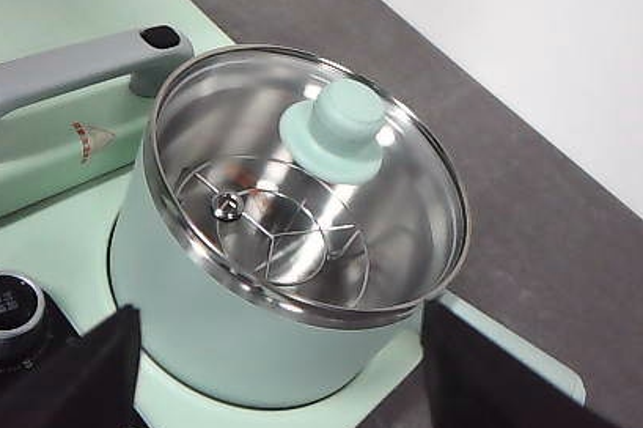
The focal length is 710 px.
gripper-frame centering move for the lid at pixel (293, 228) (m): right: 0.007; down: 0.101
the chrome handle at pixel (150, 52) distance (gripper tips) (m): 0.264
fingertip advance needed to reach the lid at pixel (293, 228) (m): 0.234
